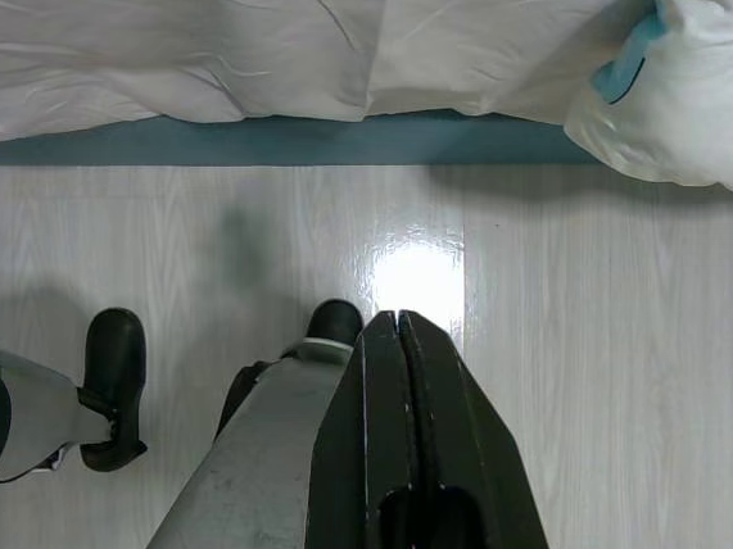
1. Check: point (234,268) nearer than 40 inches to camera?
yes
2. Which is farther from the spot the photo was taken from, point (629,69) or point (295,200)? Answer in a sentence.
Point (295,200) is the farther one.
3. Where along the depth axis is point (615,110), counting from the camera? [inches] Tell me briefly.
11.1 inches from the camera.
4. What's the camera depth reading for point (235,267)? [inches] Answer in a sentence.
It's roughly 25.2 inches from the lens.
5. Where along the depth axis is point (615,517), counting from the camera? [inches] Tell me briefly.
About 26.6 inches.
